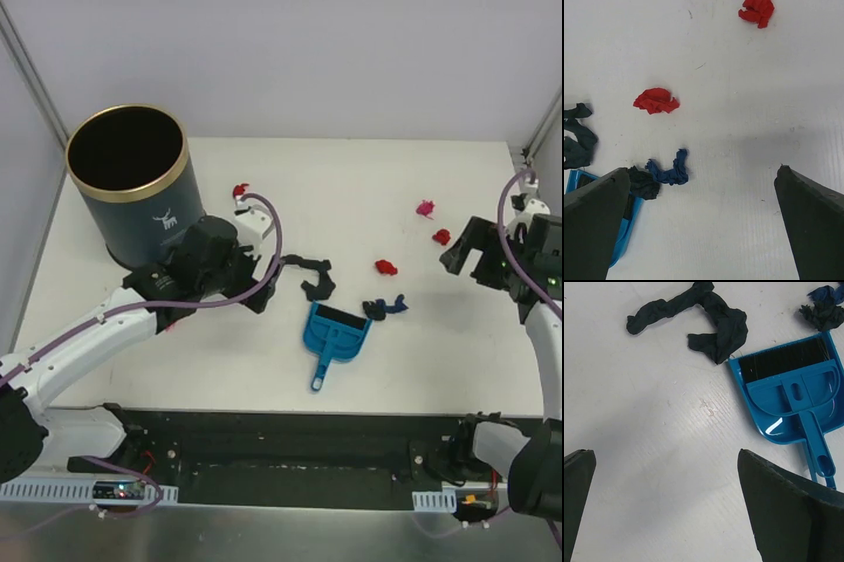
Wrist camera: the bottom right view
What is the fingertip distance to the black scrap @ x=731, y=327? roughly 204 millimeters
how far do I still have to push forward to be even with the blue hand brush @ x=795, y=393 137 millimeters ahead.
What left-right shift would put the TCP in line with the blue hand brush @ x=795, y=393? For the blue hand brush @ x=795, y=393: 145 millimeters to the right.
